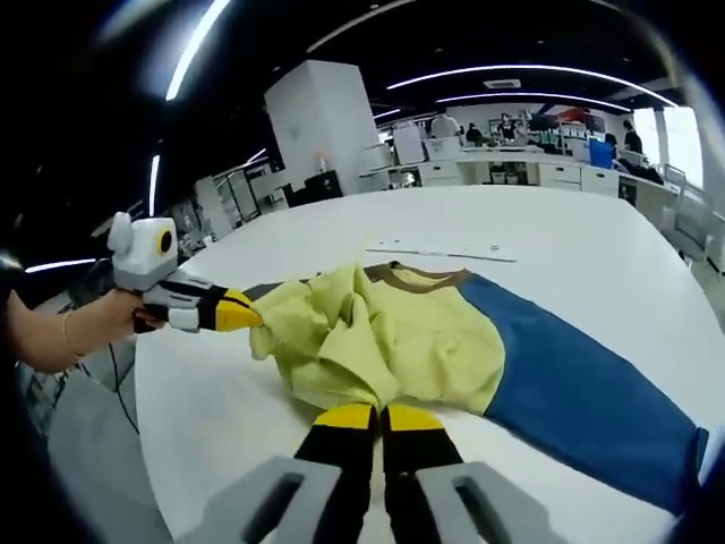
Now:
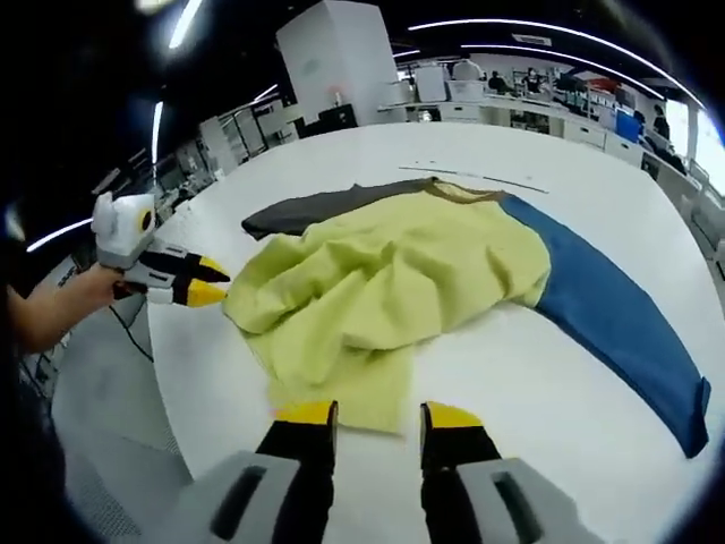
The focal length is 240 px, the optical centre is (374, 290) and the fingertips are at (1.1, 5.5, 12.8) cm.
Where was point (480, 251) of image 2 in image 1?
[434, 347]
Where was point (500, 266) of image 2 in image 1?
[450, 366]
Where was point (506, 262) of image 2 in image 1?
[457, 361]
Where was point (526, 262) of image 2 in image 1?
[477, 360]
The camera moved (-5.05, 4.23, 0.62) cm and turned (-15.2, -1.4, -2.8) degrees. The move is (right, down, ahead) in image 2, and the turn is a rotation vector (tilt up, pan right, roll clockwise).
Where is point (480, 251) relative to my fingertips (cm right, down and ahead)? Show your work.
Same point in image 1: (434, 347)
Lens distortion: too large to triangulate
Estimated depth ≈ 20.0 cm
Right of the camera ≈ 9.7 cm
Down from the camera ≈ -3.6 cm
Offset = (right, down, depth) - fingertips = (9.7, -3.6, 20.0) - (1.1, 5.5, 12.8) = (8.6, -9.1, 7.2) cm
Between the fingers? no
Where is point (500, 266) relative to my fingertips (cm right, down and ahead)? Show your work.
Same point in image 1: (450, 366)
Lens distortion: too large to triangulate
Estimated depth ≈ 18.2 cm
Right of the camera ≈ 10.7 cm
Down from the camera ≈ -2.0 cm
Offset = (right, down, depth) - fingertips = (10.7, -2.0, 18.2) - (1.1, 5.5, 12.8) = (9.6, -7.5, 5.4) cm
Between the fingers? no
